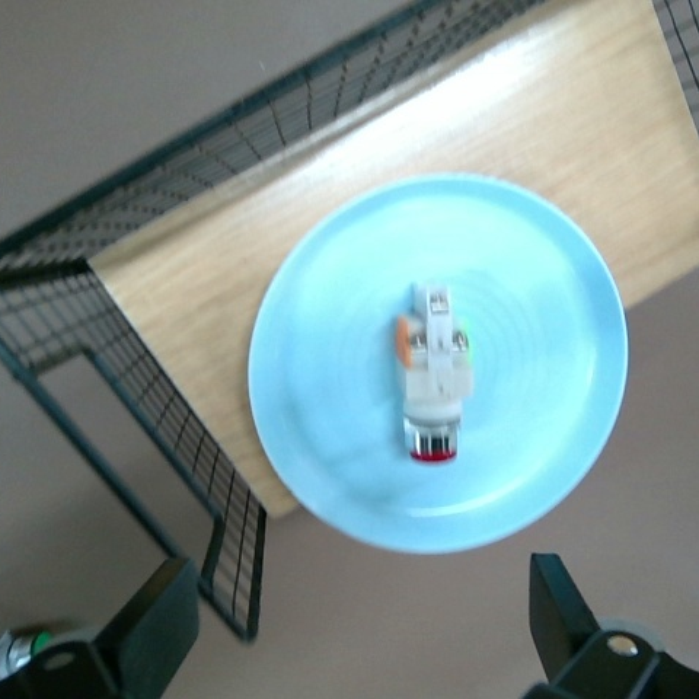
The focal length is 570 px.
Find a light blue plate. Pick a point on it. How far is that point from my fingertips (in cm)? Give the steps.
Where the fingertips would meet: pixel (366, 569), depth ~ 16.4 cm
Light blue plate: pixel (532, 287), depth ~ 28.8 cm
Forward = object depth - fingertip depth = 28.8 - 16.4 = 12.4 cm
Right of the fingertips ~ 7.7 cm
Down from the fingertips ~ -9.7 cm
Distance = sqrt(forward**2 + right**2 + down**2) = sqrt(12.4**2 + 7.7**2 + (-9.7)**2) = 17.5 cm
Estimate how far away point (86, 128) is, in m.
0.376
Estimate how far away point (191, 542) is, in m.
0.455
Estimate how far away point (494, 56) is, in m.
0.264
